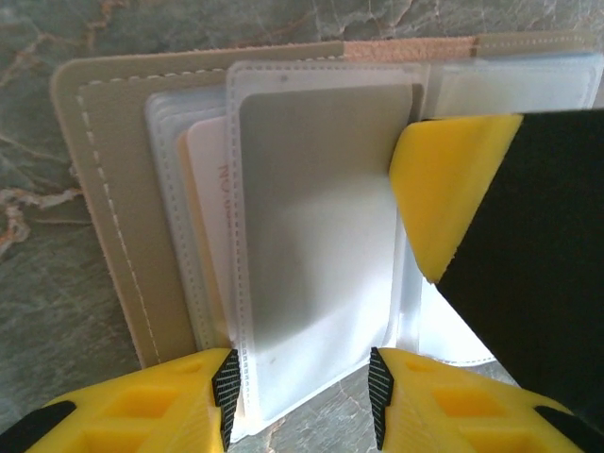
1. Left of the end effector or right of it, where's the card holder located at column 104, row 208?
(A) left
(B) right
A
